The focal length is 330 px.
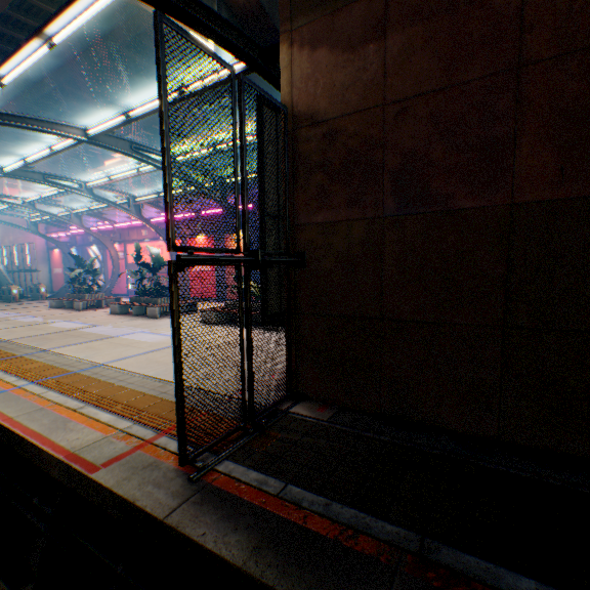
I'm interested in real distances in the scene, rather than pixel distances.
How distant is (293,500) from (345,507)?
0.52 metres

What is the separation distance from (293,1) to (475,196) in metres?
4.18

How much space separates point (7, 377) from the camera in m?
7.08

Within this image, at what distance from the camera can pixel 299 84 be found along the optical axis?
5331mm

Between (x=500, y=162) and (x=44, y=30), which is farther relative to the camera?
(x=44, y=30)

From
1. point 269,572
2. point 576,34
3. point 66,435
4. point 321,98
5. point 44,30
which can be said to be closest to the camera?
point 269,572

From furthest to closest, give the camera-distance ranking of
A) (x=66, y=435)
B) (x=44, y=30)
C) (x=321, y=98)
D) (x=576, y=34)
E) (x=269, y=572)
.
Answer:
(x=44, y=30)
(x=321, y=98)
(x=66, y=435)
(x=576, y=34)
(x=269, y=572)

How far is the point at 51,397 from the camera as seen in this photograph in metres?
5.89

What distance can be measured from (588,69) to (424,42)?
1831 mm

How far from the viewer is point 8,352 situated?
9.26 m

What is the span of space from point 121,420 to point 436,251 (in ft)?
17.4

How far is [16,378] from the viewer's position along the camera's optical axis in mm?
7001

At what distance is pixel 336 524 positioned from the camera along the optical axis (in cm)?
294

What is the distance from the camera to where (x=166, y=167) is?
340 centimetres

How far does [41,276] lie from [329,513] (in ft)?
137

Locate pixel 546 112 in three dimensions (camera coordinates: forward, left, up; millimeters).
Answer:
(3851, -2808, 2037)

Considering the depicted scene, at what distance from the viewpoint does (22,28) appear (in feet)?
58.8

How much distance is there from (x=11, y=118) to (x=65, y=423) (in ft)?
30.7

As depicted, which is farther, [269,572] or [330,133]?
[330,133]

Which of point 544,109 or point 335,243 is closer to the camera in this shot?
point 544,109

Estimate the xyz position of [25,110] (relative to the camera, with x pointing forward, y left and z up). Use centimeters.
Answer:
(2614, 2181, 1487)

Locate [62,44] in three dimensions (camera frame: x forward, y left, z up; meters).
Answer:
(22.33, 15.84, 17.03)

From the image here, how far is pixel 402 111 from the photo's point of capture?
4602mm
